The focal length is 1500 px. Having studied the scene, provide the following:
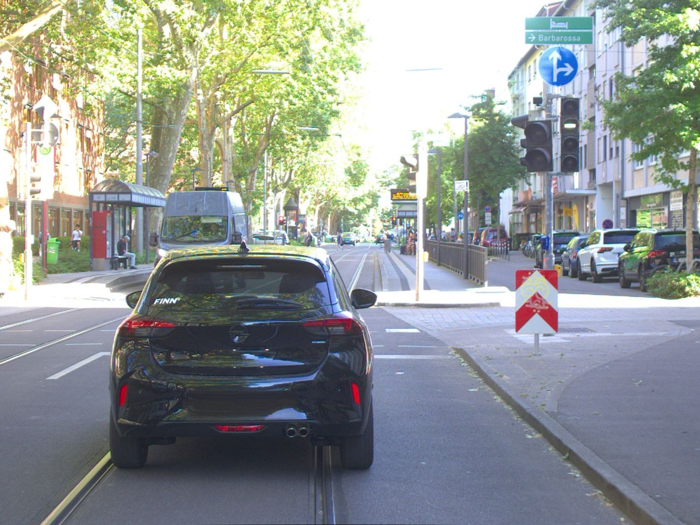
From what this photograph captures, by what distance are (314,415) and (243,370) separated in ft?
1.66

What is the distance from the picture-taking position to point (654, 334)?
2261 centimetres

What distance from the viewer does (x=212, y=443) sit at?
897 cm

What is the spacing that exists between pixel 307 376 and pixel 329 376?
150 millimetres

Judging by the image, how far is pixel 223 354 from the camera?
903 cm

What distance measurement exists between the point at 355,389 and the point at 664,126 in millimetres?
27905

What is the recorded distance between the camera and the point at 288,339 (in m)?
9.07

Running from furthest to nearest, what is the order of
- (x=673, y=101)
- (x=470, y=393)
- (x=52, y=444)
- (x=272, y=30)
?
(x=272, y=30) → (x=673, y=101) → (x=470, y=393) → (x=52, y=444)

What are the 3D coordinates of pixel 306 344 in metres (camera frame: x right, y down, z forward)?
(-0.26, 0.49, 9.06)

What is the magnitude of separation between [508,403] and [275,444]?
525 cm

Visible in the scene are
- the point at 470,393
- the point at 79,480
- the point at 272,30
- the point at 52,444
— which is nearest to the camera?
the point at 79,480

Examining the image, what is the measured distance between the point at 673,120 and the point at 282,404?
2833 centimetres

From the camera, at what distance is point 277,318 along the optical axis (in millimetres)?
9069

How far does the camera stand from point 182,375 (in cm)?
906

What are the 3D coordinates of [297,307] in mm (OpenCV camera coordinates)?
(-319, 273, 9119)

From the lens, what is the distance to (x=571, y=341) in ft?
68.8

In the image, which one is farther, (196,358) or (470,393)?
(470,393)

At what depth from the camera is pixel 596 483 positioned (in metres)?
9.46

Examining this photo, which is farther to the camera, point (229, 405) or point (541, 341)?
point (541, 341)

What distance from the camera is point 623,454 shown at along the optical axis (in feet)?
32.8

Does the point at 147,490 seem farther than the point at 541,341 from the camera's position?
No

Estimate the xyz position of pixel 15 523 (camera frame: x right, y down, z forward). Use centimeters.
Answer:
(-176, 137, 787)

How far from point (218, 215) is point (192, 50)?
25.3 m
